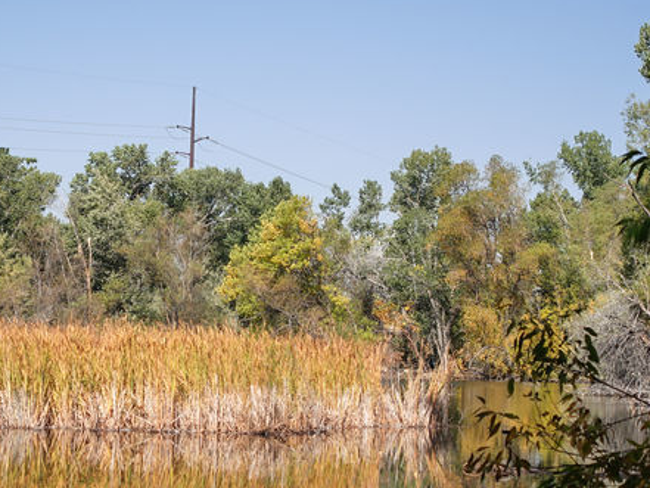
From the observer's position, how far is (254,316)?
4949cm

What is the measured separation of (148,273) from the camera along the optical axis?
52.4 metres

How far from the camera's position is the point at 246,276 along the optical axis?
1958 inches

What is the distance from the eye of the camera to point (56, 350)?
83.6ft

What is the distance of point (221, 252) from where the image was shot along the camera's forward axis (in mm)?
66078

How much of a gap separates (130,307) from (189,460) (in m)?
29.9

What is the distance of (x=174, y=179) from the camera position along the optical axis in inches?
2697

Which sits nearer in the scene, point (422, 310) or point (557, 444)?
point (557, 444)

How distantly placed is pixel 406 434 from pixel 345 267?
87.8 ft

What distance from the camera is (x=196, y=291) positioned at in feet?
167

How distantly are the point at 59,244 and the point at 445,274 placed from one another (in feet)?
50.4

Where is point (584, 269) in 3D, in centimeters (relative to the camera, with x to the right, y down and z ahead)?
(759, 74, 4124)

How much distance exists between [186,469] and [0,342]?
6.71 m

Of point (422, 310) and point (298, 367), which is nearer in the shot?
point (298, 367)

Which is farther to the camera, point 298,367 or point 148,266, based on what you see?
point 148,266

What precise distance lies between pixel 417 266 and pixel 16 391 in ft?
93.3

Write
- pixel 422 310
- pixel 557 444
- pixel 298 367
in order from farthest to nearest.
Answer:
pixel 422 310
pixel 298 367
pixel 557 444

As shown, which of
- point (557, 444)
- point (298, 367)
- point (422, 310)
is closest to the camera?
point (557, 444)

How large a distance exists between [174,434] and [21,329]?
4.19m

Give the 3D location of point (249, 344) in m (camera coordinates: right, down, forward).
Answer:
(-1.44, 1.90, 25.88)

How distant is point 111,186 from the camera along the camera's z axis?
200ft

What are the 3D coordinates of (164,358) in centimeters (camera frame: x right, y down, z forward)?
(-298, 213, 2510)

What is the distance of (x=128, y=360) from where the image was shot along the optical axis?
82.5 ft
